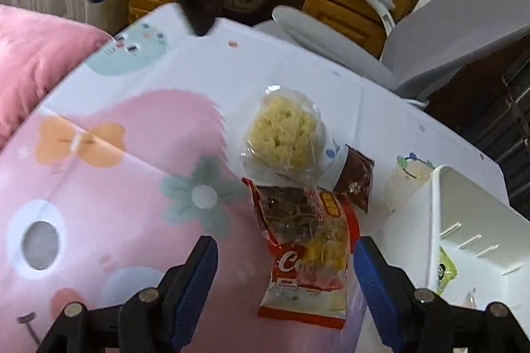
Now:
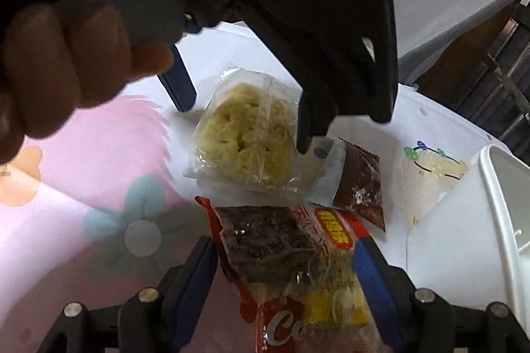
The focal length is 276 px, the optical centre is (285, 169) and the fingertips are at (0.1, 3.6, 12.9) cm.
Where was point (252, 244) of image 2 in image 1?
[278, 209]
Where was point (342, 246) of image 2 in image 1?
[334, 216]
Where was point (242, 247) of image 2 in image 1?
[271, 210]
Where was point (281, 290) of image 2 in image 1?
[292, 239]
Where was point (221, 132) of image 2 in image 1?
[264, 133]
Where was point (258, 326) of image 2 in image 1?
[275, 258]
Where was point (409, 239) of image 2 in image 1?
[385, 223]
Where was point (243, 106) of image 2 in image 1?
[280, 116]
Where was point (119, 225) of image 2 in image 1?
[187, 187]
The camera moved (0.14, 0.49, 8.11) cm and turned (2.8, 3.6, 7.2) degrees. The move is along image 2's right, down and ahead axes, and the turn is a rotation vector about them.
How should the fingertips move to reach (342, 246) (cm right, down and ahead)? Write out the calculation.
In image 1: (334, 216)
Lens distortion: too large to triangulate
Depth by eye ≈ 12.4 cm
Right of the camera ≈ 2.7 cm
Down from the camera ≈ 3.6 cm
Offset = (right, down, depth) − fingertips = (2.7, 3.6, 12.4) − (0.1, 3.6, 12.9) = (2.6, 0.0, -0.5) cm
Between the fingers? maybe
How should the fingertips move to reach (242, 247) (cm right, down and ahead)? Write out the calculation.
In image 1: (271, 210)
Lens distortion: too large to triangulate
Depth by eye ≈ 11.6 cm
Right of the camera ≈ -1.9 cm
Down from the camera ≈ 3.4 cm
Offset = (right, down, depth) − fingertips = (-1.9, 3.4, 11.6) − (0.1, 3.6, 12.9) = (-2.0, -0.2, -1.3) cm
Between the fingers? maybe
